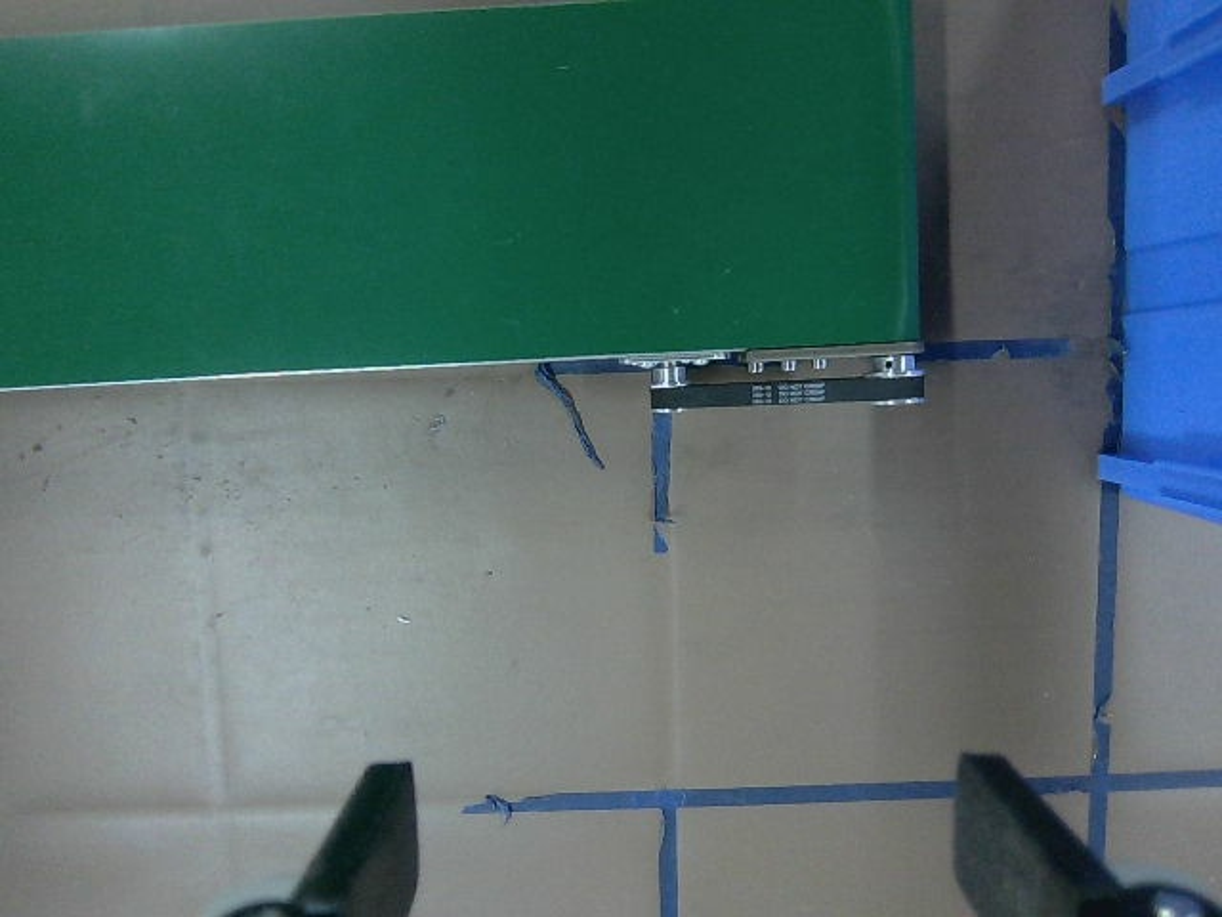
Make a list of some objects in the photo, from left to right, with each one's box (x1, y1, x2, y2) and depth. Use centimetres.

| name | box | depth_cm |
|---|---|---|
| green board | [0, 0, 920, 388] | 38.2 |
| blue plastic crate | [1100, 0, 1222, 522] | 39.9 |

